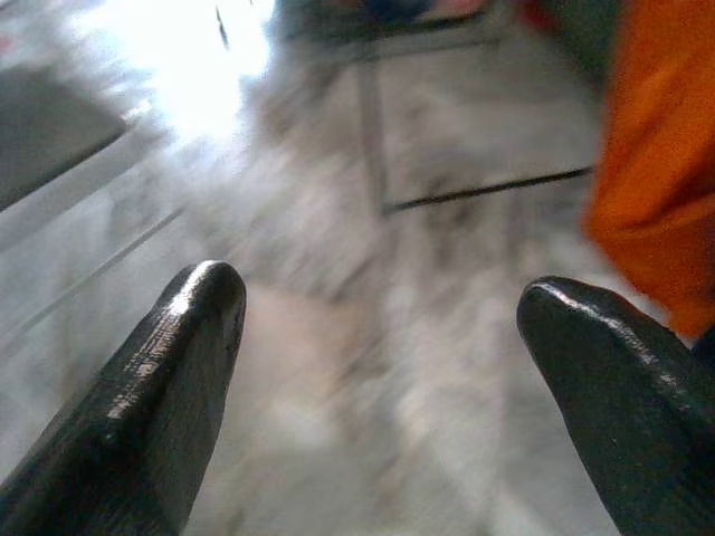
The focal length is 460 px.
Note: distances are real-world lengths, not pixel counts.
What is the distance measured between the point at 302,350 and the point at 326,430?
143 millimetres

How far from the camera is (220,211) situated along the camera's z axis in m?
0.97

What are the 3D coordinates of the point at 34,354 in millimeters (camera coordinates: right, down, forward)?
(-586, 155, 805)

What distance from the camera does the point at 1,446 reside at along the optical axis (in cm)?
73.5

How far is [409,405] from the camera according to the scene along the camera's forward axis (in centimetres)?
74.5

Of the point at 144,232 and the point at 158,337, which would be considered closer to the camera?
the point at 158,337

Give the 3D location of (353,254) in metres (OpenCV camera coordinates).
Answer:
(-0.016, -0.027, 0.895)

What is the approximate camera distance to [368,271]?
871mm

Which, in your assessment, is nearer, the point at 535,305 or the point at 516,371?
the point at 535,305

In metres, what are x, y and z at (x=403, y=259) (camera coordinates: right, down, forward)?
(0.083, -0.016, 0.885)

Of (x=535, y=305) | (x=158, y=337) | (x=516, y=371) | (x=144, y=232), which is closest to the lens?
(x=158, y=337)

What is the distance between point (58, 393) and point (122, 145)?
472mm

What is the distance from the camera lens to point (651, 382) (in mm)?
63

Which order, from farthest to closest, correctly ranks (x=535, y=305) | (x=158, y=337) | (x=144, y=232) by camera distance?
1. (x=144, y=232)
2. (x=535, y=305)
3. (x=158, y=337)

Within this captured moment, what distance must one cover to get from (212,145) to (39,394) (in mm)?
642

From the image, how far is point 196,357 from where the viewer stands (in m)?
0.07

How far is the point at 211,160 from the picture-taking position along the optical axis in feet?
3.51

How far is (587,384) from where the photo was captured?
0.258 feet

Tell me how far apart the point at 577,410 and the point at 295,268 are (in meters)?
0.82

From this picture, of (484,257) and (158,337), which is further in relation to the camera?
(484,257)

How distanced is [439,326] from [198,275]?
747mm

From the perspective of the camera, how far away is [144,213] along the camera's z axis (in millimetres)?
968

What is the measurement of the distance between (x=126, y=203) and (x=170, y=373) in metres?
1.05
